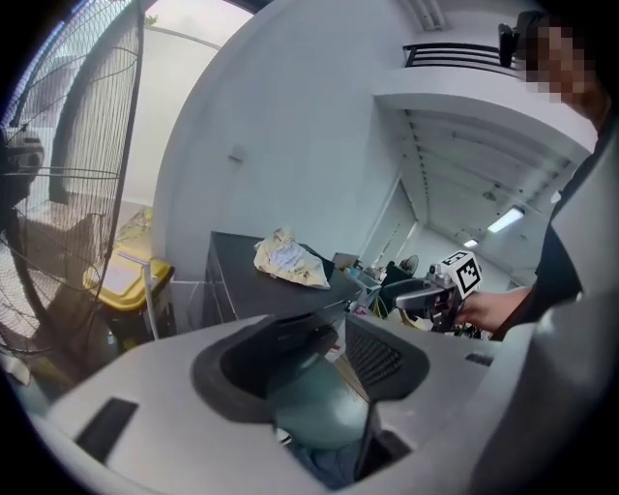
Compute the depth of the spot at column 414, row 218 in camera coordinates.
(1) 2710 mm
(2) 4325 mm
(2)
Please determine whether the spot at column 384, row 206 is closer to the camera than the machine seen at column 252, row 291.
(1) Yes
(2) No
(2)
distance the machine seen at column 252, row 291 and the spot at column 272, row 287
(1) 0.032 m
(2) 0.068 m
(2)
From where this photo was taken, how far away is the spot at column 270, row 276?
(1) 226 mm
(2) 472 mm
(2)
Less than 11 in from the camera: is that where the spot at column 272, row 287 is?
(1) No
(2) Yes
(1)
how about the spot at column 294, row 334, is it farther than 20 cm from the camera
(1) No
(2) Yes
(2)
